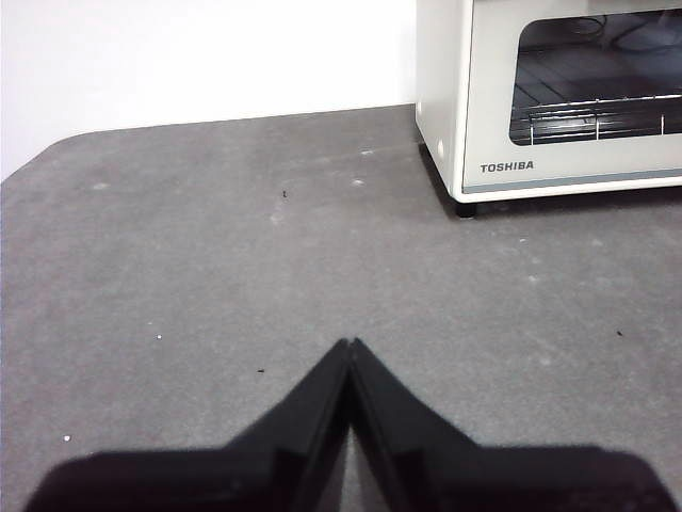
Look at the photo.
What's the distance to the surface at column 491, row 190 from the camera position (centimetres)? 39.4
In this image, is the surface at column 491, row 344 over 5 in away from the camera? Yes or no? Yes.
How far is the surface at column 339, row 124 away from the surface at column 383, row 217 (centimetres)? 27.3
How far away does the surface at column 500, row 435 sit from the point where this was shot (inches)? 9.5
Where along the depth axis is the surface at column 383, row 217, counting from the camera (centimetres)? 44.1
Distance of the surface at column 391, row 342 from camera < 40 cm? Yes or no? Yes.
